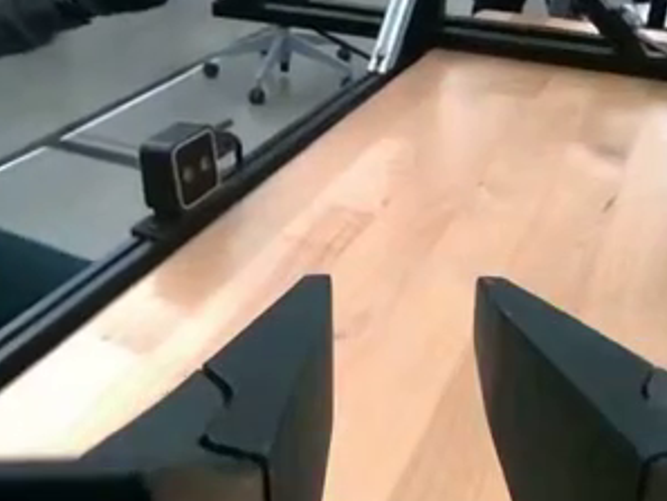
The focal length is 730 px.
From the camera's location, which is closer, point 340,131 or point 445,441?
point 445,441

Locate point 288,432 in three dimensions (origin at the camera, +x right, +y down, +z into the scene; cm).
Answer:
(-0.4, 1.6, 6.7)

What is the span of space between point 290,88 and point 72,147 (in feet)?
3.001

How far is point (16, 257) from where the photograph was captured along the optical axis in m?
0.798

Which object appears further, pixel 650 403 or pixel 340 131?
pixel 340 131

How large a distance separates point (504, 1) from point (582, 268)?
6.014 feet

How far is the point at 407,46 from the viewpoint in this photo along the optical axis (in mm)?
757

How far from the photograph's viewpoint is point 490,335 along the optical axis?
0.097 metres

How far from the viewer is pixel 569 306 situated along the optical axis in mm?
394

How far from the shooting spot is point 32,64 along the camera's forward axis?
3.265 m

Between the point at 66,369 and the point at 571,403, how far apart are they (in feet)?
1.037

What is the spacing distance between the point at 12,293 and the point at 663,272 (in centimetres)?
63.0

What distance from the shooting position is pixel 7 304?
2.503 ft

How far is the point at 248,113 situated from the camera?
2758 millimetres

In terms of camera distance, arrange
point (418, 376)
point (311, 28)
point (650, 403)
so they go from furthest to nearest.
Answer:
1. point (311, 28)
2. point (418, 376)
3. point (650, 403)

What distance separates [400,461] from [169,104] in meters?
2.734

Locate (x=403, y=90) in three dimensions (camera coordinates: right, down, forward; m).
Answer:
(0.066, -0.150, 0.674)

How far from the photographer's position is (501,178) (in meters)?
0.522

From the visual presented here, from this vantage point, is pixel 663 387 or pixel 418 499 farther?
pixel 418 499

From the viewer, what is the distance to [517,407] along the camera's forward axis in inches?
3.60

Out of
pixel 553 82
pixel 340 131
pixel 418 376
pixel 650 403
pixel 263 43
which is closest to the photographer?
pixel 650 403

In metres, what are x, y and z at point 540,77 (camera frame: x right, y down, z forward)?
(0.205, -0.172, 0.707)

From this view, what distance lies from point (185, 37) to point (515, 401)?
3.778m
